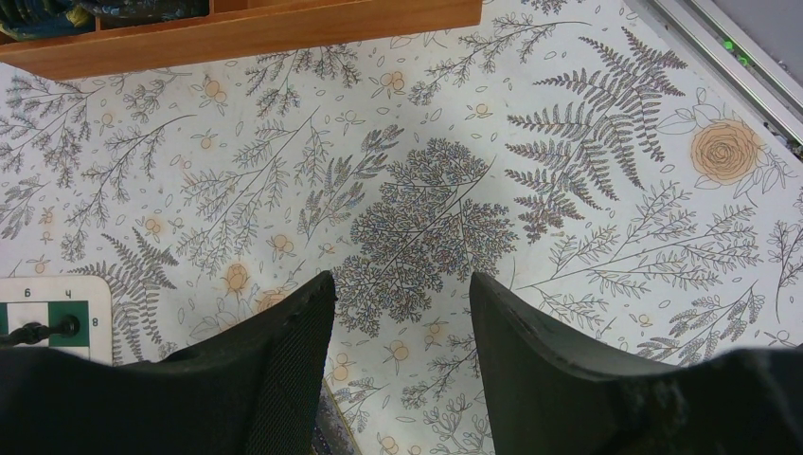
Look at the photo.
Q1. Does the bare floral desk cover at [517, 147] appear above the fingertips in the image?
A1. Yes.

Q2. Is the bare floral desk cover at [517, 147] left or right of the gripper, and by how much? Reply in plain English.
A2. I'd say 7.9 cm to the right.

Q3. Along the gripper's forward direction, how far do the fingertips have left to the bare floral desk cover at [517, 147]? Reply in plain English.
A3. 14.7 cm ahead.

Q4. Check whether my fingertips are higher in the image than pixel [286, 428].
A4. Yes.

